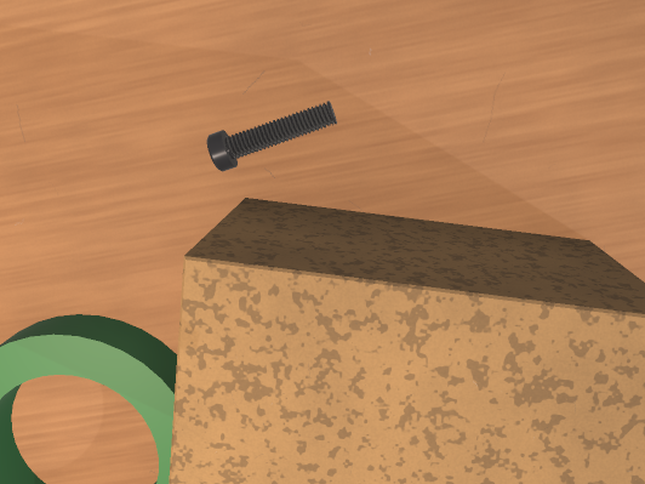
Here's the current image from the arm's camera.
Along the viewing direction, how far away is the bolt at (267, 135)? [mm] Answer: 266 mm.
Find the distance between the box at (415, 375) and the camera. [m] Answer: 0.194 m.
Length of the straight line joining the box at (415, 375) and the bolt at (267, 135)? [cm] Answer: 11.8 cm.
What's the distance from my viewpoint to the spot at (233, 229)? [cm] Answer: 22.7 cm.
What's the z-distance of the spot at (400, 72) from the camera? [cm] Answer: 26.7 cm.
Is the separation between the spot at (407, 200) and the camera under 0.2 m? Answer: No.
